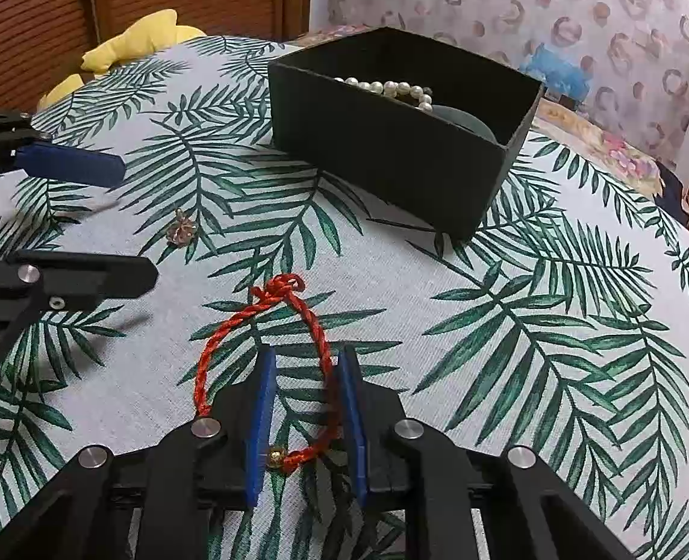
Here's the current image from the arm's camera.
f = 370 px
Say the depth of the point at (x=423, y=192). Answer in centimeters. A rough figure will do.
I'd say 17 centimeters.

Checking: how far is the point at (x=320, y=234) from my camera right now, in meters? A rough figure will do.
0.17 meters or so.

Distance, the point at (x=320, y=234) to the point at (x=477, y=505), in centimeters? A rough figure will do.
It's about 13 centimeters.

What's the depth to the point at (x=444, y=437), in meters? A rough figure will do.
I'd say 0.08 meters.

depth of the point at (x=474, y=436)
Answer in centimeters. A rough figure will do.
The point at (x=474, y=436) sits about 12 centimeters away.

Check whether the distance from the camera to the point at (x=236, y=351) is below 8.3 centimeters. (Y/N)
N

